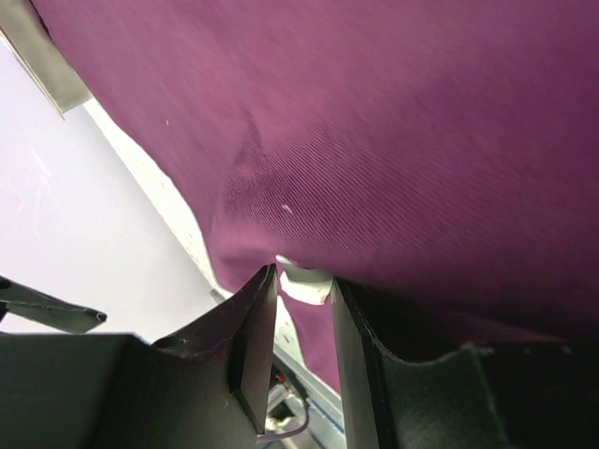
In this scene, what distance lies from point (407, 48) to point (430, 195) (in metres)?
0.029

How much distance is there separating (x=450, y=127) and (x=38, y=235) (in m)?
0.783

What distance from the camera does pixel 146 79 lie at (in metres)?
0.205

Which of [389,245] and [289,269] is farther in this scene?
[289,269]

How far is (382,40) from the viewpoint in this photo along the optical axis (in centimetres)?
6.5

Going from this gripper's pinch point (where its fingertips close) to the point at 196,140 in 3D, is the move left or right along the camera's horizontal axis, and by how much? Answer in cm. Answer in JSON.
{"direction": "left", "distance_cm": 5.8}

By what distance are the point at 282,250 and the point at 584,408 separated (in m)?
0.108

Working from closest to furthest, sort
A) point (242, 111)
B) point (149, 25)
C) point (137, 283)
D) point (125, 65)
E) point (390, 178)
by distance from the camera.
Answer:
point (390, 178) → point (242, 111) → point (149, 25) → point (125, 65) → point (137, 283)

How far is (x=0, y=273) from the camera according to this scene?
63.6 centimetres

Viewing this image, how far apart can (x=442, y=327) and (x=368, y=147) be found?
0.181ft

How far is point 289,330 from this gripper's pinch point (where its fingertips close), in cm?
19.7

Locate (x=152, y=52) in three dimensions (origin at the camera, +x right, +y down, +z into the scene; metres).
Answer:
(-0.073, -0.084, 0.173)

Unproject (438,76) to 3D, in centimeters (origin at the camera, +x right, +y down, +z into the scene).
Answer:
(2.2, -2.5, 6.0)

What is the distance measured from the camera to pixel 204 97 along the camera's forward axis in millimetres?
152

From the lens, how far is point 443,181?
7.3cm

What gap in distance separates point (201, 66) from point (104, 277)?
0.696 metres

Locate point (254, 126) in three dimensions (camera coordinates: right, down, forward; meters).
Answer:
(-0.019, -0.036, 0.129)

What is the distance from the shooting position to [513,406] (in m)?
0.030

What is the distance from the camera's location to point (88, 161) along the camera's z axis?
68.1 centimetres

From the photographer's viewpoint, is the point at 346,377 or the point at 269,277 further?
the point at 269,277

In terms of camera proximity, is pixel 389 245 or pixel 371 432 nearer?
pixel 371 432

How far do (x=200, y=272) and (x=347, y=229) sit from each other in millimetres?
748

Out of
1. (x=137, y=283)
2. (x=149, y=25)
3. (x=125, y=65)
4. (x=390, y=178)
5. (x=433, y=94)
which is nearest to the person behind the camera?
(x=433, y=94)

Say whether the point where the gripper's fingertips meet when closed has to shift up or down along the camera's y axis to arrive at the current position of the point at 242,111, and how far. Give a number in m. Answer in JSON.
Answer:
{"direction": "up", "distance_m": 0.060}

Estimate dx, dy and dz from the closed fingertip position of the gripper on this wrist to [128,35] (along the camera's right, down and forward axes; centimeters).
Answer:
(-8.9, -11.7, 3.4)

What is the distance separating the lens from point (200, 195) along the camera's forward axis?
259mm

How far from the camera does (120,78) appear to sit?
0.248 m
